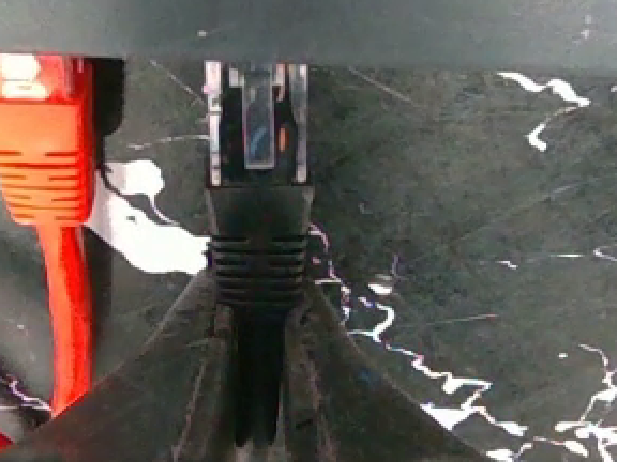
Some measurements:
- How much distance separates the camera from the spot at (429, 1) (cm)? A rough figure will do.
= 10
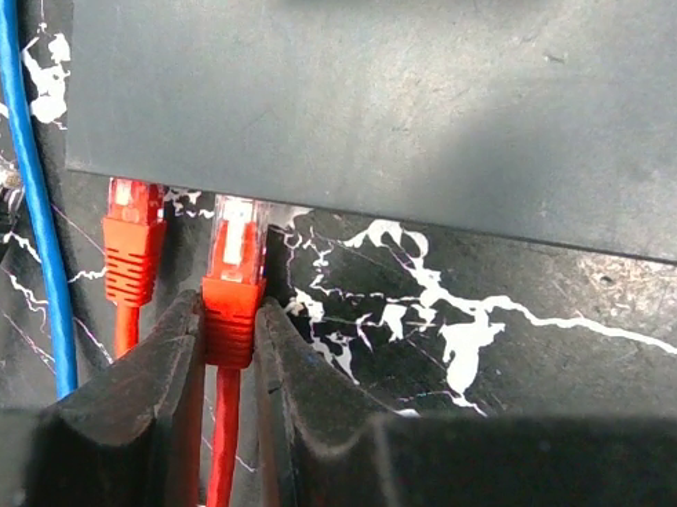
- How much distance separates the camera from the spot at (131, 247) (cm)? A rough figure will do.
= 14
